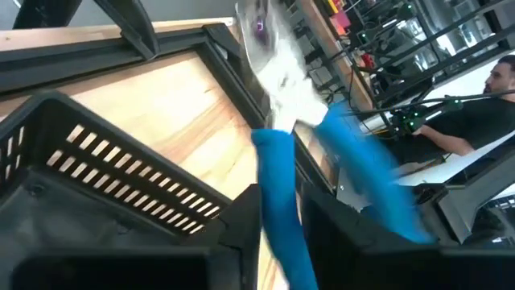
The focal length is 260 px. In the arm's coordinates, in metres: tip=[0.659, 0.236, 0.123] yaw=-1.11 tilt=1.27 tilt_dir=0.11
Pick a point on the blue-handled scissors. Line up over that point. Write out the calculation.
Blue-handled scissors: at (278, 202)
Spot straight below the gripper: (137, 263)
Gap right in the picture ≈ -0.004 m
Gap up in the picture ≈ -0.007 m (measured in the arm's xy plane; from this camera angle, the point appears above the landing spot)
Picture right, in the arm's axes = (cos(yaw), sin(yaw)) = (cos(-1.11), sin(-1.11)) = (0.445, -0.896)
Picture up, in the arm's axes = (-sin(yaw), cos(yaw)) = (0.896, 0.445)
Move = gap right × picture right + gap up × picture up = -0.004 × (0.445, -0.896) + (-0.007) × (0.896, 0.445) = (-0.008, 0.000) m
New position = tip + move = (0.659, 0.236) + (-0.008, 0.000) = (0.651, 0.236) m
Distance to move = √((-0.008)² + 0.000²) = 0.008 m
Lined up already (within 0.02 m)? 0.008 < 0.02, so yes
